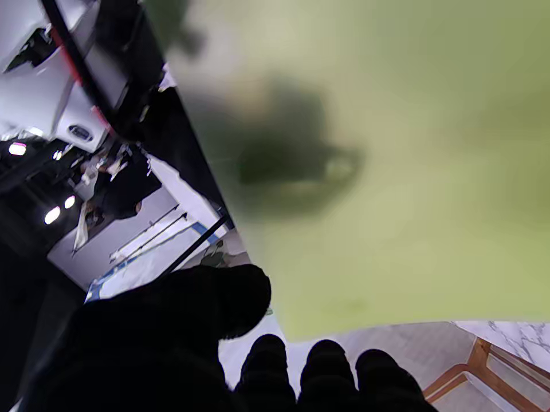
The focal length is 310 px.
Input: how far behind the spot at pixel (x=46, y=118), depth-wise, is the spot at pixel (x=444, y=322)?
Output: 16.1 inches
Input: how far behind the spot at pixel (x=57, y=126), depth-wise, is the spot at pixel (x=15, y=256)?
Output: 151.6 inches
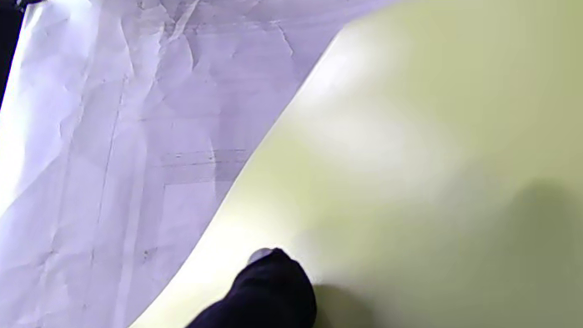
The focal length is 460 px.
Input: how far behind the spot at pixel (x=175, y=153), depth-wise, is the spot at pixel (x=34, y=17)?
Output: 10.0 inches
